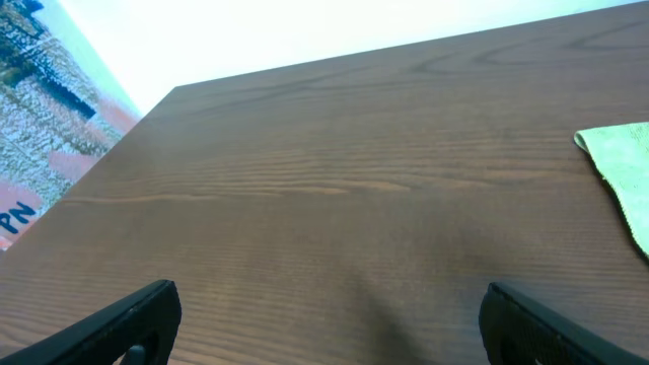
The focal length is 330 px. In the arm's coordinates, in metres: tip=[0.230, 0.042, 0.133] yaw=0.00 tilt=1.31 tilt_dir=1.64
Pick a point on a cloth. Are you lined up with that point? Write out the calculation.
Cloth: at (616, 145)
Going straight down, the gripper lands: below the picture
Gap right in the picture: about 0.226 m
Gap up in the picture: about 0.188 m
Picture right, in the arm's axes = (cos(yaw), sin(yaw)) = (cos(0.00), sin(0.00)) = (1.000, 0.000)
Picture up, in the arm's axes = (-sin(yaw), cos(yaw)) = (0.000, 1.000)
Move = gap right * picture right + gap up * picture up = 0.226 * (1.000, 0.000) + 0.188 * (0.000, 1.000) = (0.226, 0.188) m
New position = tip + move = (0.230, 0.042) + (0.226, 0.188) = (0.456, 0.230) m
Length of the move = sqrt(0.226^2 + 0.188^2) = 0.294 m
Lined up (within 0.02 m)? 0.294 >= 0.02, so no
